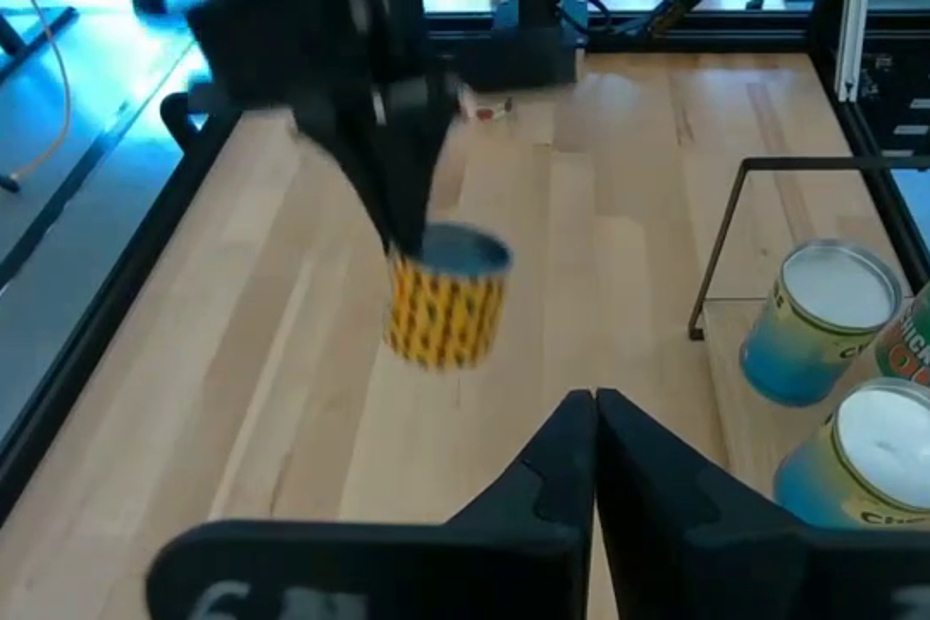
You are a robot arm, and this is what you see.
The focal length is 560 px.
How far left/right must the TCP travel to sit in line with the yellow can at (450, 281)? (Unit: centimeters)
Left by 5.4cm.
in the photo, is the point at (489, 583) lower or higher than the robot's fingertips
Lower.
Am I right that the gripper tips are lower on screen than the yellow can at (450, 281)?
Yes.
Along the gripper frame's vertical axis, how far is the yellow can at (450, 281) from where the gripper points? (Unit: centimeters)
Down by 2.3cm.
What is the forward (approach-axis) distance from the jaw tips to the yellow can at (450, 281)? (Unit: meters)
0.168m.
